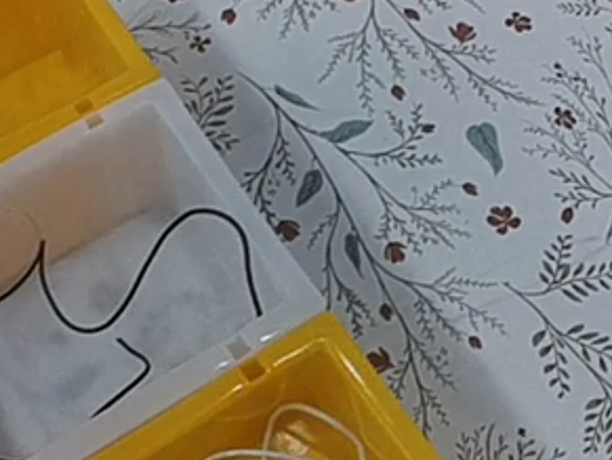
At what distance from the camera does the spot at pixel (535, 305) appear?
Answer: approx. 34 centimetres
Need depth of the spot at pixel (413, 446) from the camera.
Answer: approx. 23 centimetres
Camera distance of the spot at pixel (488, 240)?
Answer: approx. 35 centimetres
